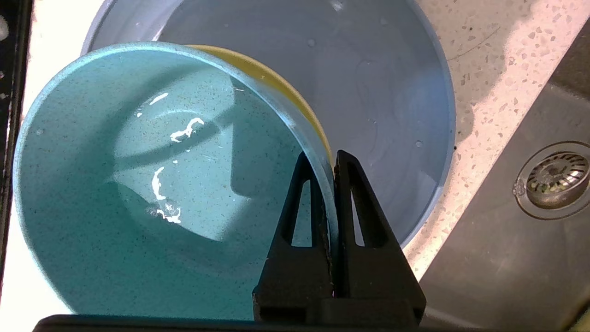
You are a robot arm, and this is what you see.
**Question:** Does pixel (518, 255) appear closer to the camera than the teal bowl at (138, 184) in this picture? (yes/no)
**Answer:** No.

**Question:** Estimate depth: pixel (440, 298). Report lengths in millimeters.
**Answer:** 477 millimeters.

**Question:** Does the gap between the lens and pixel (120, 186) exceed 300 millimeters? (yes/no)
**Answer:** No.

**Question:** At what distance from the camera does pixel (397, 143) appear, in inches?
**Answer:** 6.6 inches.

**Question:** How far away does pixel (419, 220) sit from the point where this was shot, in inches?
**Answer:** 6.8 inches.

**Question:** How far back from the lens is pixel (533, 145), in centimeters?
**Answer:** 38.8 centimeters.

